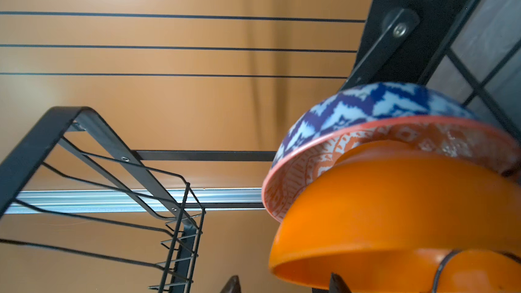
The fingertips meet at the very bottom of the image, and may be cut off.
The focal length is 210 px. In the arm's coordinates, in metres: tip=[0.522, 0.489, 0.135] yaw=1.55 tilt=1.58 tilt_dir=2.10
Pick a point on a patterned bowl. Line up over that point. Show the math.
Patterned bowl: pixel (404, 113)
Going straight down, the gripper lands at: (520, 285)
Gap right in the picture ~ 0.046 m (measured in the arm's xy plane; from this camera angle, the point appears left of the landing spot)
Gap up in the picture ~ -0.055 m (measured in the arm's xy plane; from this camera angle, the point appears above the landing spot)
Picture right, in the arm's axes = (cos(yaw), sin(yaw)) = (cos(1.55), sin(1.55)) = (0.021, 1.000)
Picture up, in the arm's axes = (-sin(yaw), cos(yaw)) = (-1.000, 0.021)
Move = gap right * picture right + gap up * picture up = 0.046 * (0.021, 1.000) + (-0.055) * (-1.000, 0.021) = (0.056, 0.045) m
Target = tip + move = (0.522, 0.489) + (0.056, 0.045) = (0.578, 0.534) m
Distance to move = sqrt(0.056**2 + 0.045**2) = 0.072 m
Lined up before moving (within 0.02 m)? 0.072 >= 0.02, so no
